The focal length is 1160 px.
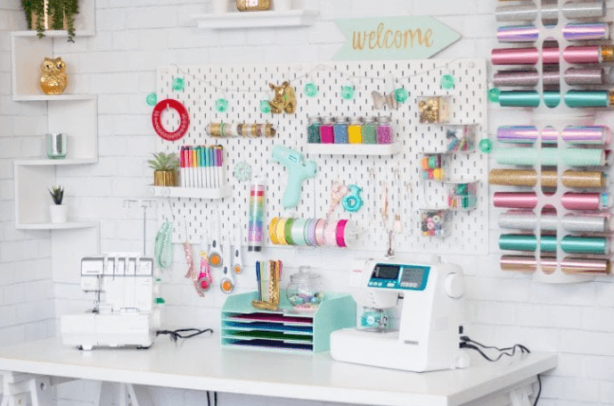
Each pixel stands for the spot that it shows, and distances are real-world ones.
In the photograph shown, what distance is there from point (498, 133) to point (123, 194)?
1.65 m

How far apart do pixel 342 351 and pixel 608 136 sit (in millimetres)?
1114

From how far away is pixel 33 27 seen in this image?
15.4 ft

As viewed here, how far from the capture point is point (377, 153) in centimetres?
411

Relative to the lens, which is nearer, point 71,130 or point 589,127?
point 589,127

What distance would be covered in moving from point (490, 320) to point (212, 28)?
5.01 ft

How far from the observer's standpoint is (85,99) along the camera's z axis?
4762 mm

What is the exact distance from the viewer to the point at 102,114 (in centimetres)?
478

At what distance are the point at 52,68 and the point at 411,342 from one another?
1970 millimetres

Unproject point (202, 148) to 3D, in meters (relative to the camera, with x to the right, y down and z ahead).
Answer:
(-0.40, -0.21, 4.48)

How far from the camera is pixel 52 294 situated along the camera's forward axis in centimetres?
491

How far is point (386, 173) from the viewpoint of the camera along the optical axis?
167 inches

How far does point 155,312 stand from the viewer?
165 inches

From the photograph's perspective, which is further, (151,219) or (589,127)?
(151,219)

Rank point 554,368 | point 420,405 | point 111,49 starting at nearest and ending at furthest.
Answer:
point 420,405 < point 554,368 < point 111,49

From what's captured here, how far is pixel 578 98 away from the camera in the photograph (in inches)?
148

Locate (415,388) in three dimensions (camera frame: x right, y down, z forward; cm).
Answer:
(32, 55, 345)

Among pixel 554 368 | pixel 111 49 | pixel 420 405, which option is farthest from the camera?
pixel 111 49

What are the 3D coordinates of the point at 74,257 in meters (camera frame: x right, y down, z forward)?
(-0.97, 0.23, 4.85)

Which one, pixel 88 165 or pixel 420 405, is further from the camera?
pixel 88 165

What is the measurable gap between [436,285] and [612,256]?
0.62m

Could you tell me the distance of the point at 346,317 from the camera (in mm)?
4258

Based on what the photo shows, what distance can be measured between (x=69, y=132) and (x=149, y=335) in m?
1.12
